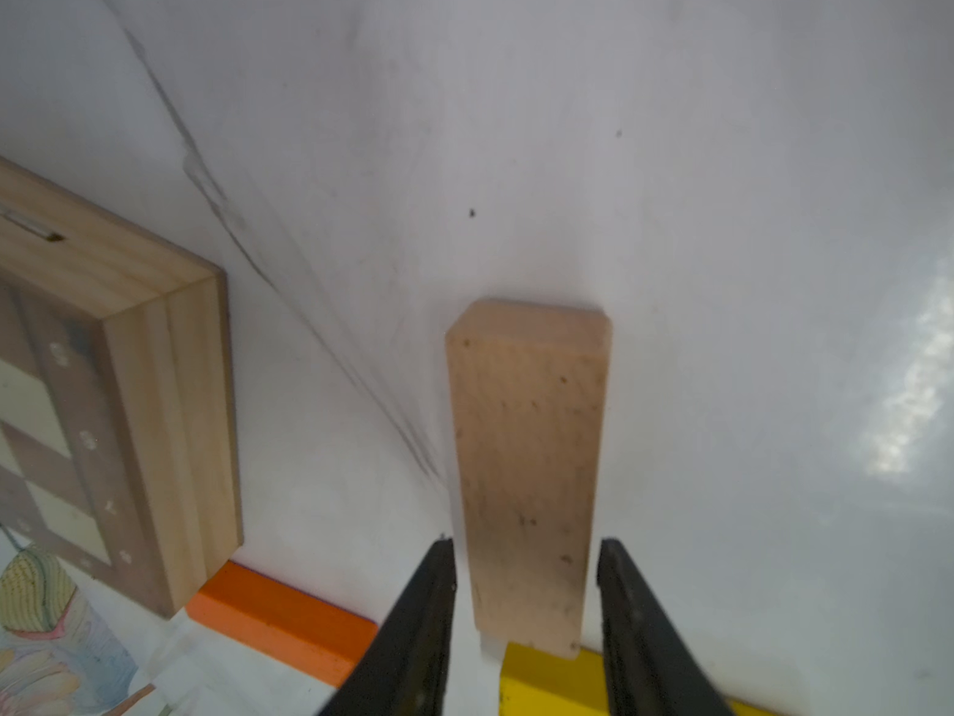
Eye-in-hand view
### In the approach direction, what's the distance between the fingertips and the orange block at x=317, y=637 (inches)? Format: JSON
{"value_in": 1.1}

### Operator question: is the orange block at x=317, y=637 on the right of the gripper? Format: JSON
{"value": false}

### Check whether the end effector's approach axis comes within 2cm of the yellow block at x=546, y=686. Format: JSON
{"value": false}

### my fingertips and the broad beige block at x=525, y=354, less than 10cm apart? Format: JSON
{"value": true}

